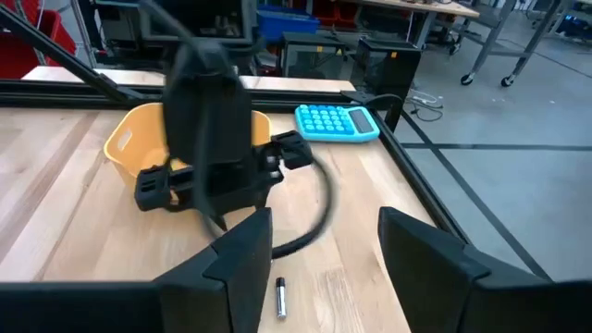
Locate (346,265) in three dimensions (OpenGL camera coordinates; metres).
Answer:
(0.060, -0.119, -0.365)

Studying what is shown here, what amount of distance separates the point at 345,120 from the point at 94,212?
0.44m

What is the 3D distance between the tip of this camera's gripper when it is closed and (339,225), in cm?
31.4

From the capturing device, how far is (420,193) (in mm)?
475

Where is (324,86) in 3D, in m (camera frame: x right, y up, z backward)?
(0.070, 0.207, -0.760)

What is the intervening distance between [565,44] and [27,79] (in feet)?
23.33

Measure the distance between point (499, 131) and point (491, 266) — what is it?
300.6 cm

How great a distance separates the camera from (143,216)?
0.39m

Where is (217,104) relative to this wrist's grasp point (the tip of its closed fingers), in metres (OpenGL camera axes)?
(-0.060, 0.059, -0.081)

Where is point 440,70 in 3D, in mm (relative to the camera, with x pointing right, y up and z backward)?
(1726, 1169, -3581)

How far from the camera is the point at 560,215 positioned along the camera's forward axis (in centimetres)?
177.7

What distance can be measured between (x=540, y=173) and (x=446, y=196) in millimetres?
896

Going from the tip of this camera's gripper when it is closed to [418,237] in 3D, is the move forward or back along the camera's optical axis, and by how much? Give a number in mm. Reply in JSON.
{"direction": "back", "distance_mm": 31}

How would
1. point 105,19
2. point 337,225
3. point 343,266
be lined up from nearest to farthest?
point 343,266, point 337,225, point 105,19

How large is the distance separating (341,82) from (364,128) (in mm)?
258

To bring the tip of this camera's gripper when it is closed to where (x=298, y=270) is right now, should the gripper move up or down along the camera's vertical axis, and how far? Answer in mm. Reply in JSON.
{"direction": "down", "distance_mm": 102}

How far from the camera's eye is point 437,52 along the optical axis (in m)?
4.18

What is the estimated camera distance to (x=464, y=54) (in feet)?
13.78

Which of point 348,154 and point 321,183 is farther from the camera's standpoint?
point 348,154

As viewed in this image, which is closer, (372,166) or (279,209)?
(279,209)

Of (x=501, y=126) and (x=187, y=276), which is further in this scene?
(x=501, y=126)

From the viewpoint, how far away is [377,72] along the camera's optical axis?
238.2 cm

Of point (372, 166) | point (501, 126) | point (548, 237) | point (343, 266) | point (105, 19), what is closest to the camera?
point (343, 266)

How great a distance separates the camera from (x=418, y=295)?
78mm

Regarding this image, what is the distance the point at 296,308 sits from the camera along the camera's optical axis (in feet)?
1.04

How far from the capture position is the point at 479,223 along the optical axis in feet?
5.43

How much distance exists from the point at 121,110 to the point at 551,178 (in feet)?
8.48
